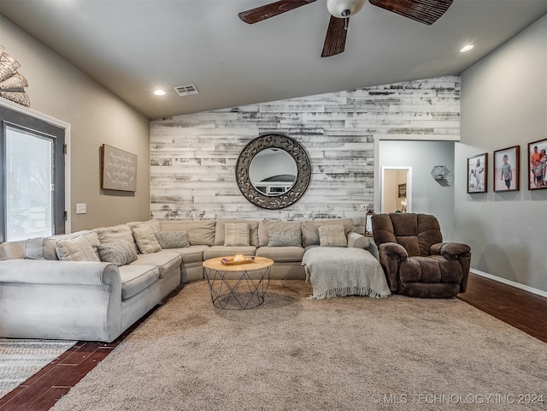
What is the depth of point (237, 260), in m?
3.078
